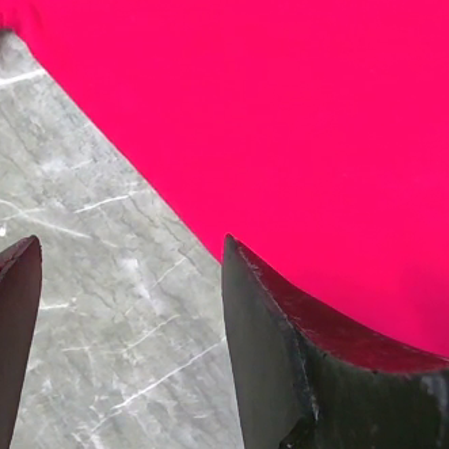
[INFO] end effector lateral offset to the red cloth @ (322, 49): right by 81 mm
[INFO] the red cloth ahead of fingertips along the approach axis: 115 mm
